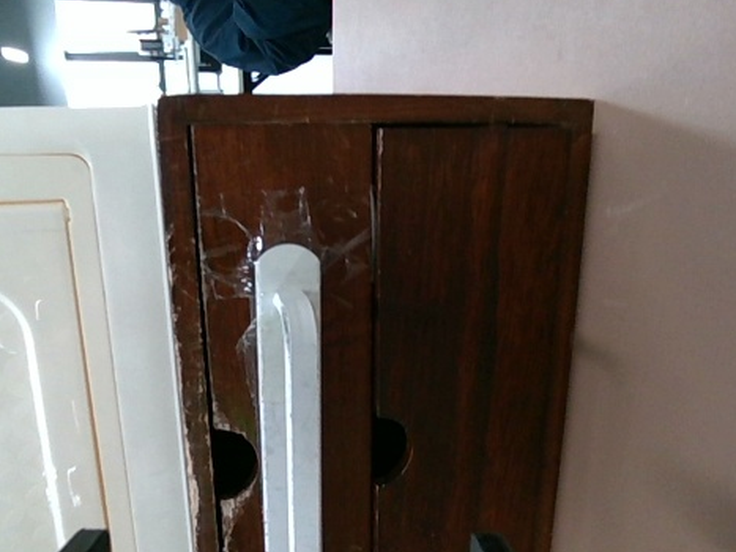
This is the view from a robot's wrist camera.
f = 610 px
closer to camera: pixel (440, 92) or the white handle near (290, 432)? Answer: the white handle near (290, 432)
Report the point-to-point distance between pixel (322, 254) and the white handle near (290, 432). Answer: 8.2 centimetres
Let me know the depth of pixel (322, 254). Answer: 28.3 centimetres
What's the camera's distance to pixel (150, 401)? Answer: 28.1 centimetres
